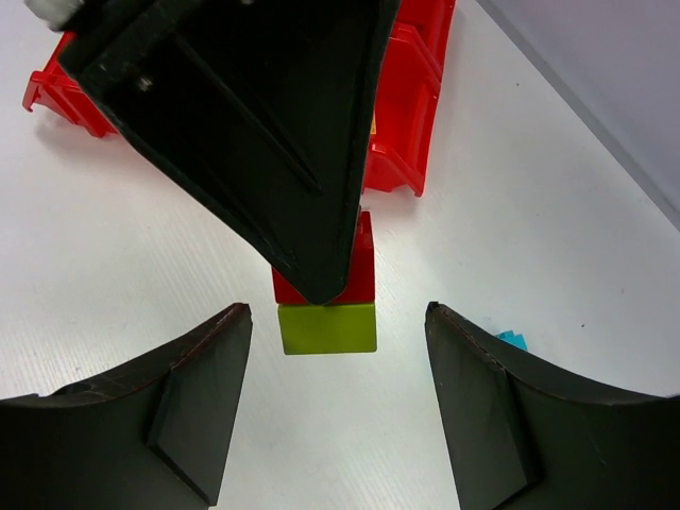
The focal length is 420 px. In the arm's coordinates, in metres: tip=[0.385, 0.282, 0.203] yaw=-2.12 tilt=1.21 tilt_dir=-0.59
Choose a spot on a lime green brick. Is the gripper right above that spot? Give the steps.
Lime green brick: pixel (327, 327)
Spot straight below the gripper: (336, 311)
Offset right in the picture ~ -0.003 m
Offset up in the picture ~ -0.008 m
Picture right, in the arm's axes = (cos(yaw), sin(yaw)) = (cos(-2.12), sin(-2.12)) = (-0.522, -0.853)
Picture up, in the arm's axes = (-sin(yaw), cos(yaw)) = (0.853, -0.522)
Move = offset right * picture right + offset up * picture up = -0.003 * (-0.522, -0.853) + (-0.008) * (0.853, -0.522) = (-0.005, 0.007) m
Target = tip + move = (0.385, 0.282) + (-0.005, 0.007) = (0.380, 0.289) m
Length of the move = sqrt((-0.005)**2 + 0.007**2) = 0.009 m
Lined up (within 0.02 m)? 0.009 < 0.02, so yes
